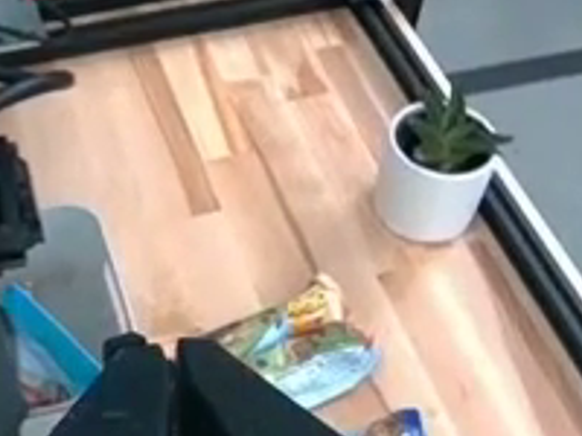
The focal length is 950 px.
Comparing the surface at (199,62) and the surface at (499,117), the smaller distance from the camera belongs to the surface at (199,62).
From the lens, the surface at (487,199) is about 741 mm away.
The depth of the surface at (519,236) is 722 mm.
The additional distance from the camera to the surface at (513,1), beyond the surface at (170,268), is 1672 mm.
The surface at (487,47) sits 2245 mm from the camera.
